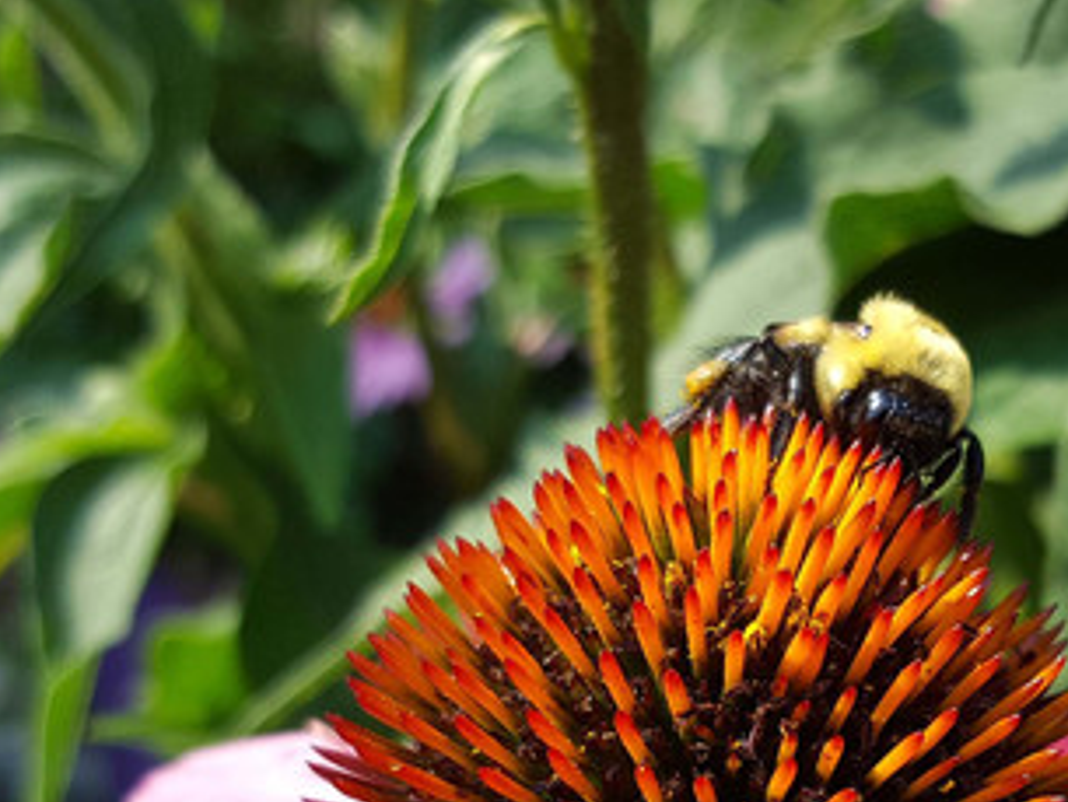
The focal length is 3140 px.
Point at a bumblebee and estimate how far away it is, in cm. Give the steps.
Position in the image: (856, 386)
Edges: (698, 365), (968, 415)
Size in pixels = √((968 - 698)² + (415 - 365)²) = 275 px
Physical size ≈ 1.5 cm
Depth = focal length × physical size / size in pixels = 3140 × 1.5 / 275 = 17.1 cm
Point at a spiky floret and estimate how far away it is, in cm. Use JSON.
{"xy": [716, 782], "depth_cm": 15.8}
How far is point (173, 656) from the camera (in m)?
0.241
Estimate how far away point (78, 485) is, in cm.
21.9
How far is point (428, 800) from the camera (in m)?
0.163
